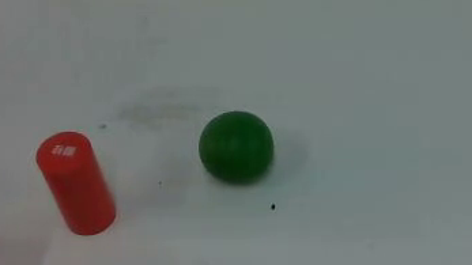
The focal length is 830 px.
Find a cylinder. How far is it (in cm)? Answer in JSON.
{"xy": [78, 186], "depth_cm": 44.1}
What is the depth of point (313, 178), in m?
0.500
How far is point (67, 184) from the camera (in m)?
0.436
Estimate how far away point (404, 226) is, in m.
0.476
